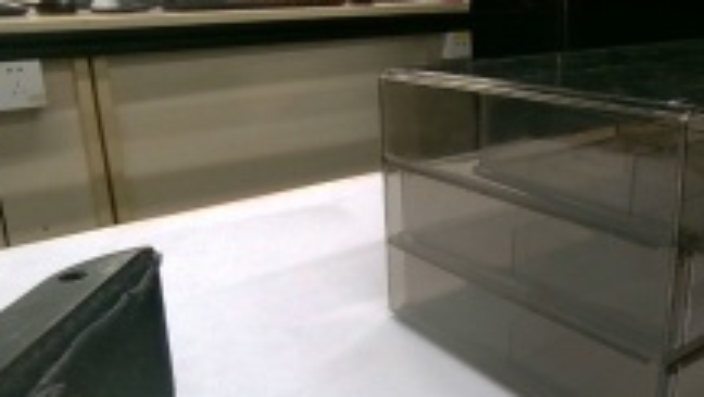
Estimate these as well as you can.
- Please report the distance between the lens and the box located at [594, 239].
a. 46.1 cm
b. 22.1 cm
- b
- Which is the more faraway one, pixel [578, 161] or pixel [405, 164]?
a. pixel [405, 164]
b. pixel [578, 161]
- a
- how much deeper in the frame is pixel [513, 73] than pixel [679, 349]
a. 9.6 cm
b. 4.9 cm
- a
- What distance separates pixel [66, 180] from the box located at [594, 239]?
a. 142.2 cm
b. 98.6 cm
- b
